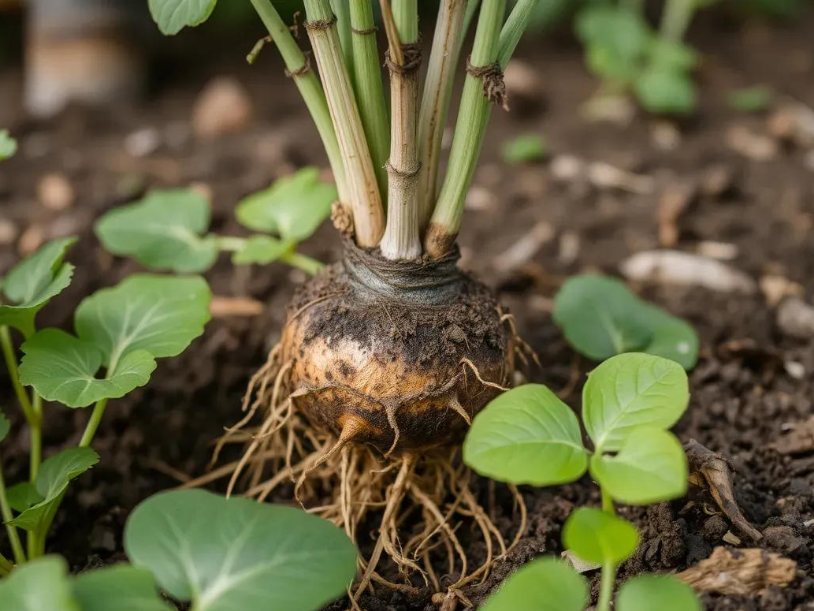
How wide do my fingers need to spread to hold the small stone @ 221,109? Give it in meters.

0.025 meters

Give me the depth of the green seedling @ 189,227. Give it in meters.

0.436 meters

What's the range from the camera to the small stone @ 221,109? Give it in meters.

0.605 meters

